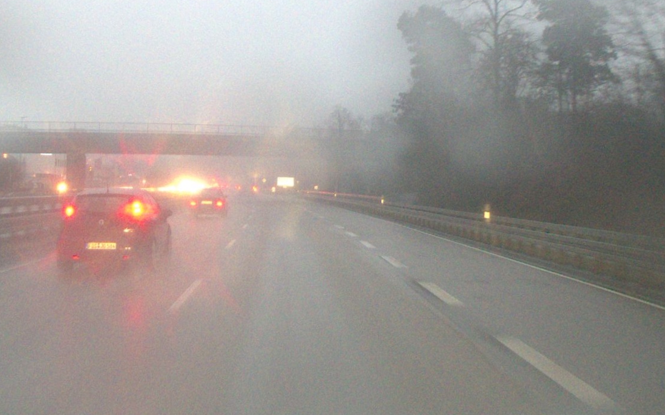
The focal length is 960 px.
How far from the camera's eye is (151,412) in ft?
21.3

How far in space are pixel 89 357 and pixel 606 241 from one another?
2585cm

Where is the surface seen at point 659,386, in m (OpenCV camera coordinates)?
(2.72, 1.41, 8.07)

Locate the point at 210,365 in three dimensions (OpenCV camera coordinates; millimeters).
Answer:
(-1065, 1311, 8397)

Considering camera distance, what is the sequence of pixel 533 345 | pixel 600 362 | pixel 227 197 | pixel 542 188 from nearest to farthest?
1. pixel 600 362
2. pixel 533 345
3. pixel 227 197
4. pixel 542 188

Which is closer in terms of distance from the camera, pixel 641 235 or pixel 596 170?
pixel 641 235

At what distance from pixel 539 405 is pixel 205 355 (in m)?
3.36

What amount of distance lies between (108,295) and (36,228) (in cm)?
150

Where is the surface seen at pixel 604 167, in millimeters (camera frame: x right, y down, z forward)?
(11288, -1569, 40021)

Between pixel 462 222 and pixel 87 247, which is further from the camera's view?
pixel 462 222

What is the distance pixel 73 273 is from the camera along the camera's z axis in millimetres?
15024

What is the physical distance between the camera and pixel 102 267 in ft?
49.4

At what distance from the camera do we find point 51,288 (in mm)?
14927

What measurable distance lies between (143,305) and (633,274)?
1028 cm

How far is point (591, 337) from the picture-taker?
10.5 metres

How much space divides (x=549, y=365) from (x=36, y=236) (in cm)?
904

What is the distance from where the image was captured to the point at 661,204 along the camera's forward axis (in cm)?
3558

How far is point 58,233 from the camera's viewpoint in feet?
49.2

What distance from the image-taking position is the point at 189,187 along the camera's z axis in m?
43.6

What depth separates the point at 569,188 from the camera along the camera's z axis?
41861 mm

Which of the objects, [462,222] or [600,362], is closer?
[600,362]

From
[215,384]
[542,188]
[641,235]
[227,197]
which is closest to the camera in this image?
[215,384]

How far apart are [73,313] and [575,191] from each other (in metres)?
30.3
